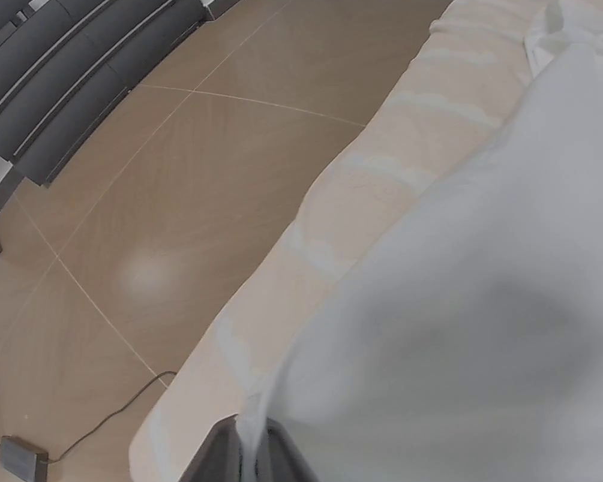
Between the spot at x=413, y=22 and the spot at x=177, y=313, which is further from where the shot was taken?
spot at x=413, y=22
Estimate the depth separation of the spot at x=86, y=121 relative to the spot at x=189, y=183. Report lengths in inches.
9.2
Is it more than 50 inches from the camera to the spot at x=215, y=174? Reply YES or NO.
NO
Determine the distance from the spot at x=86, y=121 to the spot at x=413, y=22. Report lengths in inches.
53.7
